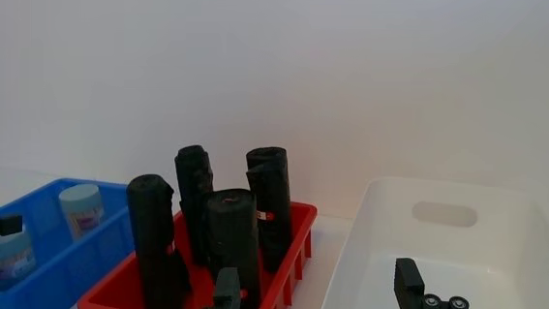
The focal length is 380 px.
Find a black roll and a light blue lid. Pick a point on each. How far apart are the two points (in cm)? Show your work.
Black roll: at (165, 277), depth ≈ 39.6 cm
Light blue lid: at (80, 199), depth ≈ 50.9 cm
Offset across the image ≈ 17.1 cm
Depth offset = 50.9 - 39.6 = 11.3 cm
Distance = √(offset across the image² + depth offset²) = √(17.1² + 11.3²) = 20.5 cm
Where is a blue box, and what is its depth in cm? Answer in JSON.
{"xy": [70, 266], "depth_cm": 42.7}
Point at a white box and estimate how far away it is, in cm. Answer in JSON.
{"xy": [482, 245], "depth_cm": 47.8}
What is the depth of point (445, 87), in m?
0.50
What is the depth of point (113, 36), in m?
0.61
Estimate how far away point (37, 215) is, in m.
0.55
